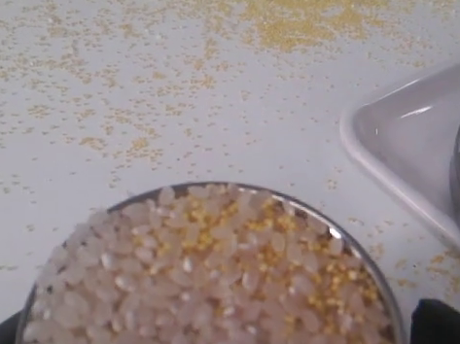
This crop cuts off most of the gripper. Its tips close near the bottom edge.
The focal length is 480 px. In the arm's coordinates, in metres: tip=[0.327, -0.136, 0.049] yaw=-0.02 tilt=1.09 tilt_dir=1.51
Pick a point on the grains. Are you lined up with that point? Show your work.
Grains: pixel (210, 326)
Spot straight below the gripper: (235, 335)
Error right in the image ≈ -0.008 m
Error up in the image ≈ -0.016 m
Image right, in the arm's axes = (cos(yaw), sin(yaw)) = (cos(-0.02), sin(-0.02)) = (1.000, -0.020)
Image up, in the arm's axes = (-sin(yaw), cos(yaw)) = (0.020, 1.000)
Move = error right * image right + error up * image up = -0.008 * (1.000, -0.020) + (-0.016) * (0.020, 1.000) = (-0.008, -0.016) m
New position = tip + move = (0.327, -0.136) + (-0.008, -0.016) = (0.319, -0.152) m
Distance to move = sqrt((-0.008)^2 + (-0.016)^2) = 0.018 m
Lined up (within 0.02 m)? 0.018 < 0.02, so yes
